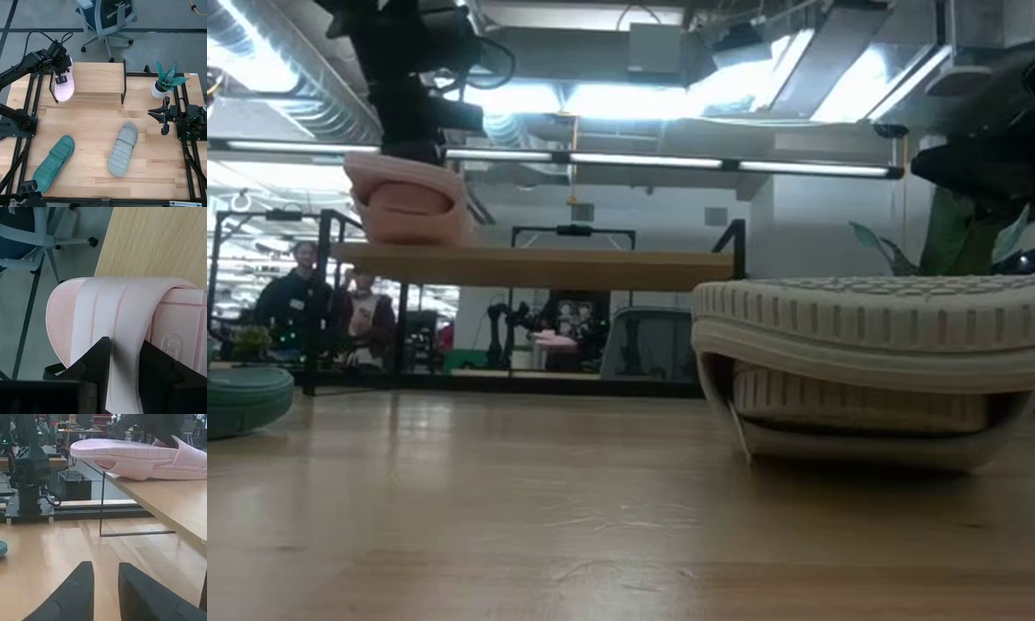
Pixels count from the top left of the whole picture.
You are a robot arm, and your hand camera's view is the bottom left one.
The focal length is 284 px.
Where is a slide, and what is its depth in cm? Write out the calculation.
Position in the image: (148, 457)
Endpoints: (146, 444), (146, 479)
Span in pixels = 479 - 444 = 35 px
True span ~ 6.0 cm
Depth = focal length * true span / span in pixels = 284 * 6.0 / 35 = 48.7 cm
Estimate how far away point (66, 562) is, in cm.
53.8
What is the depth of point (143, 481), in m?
0.530
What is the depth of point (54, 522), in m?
0.738
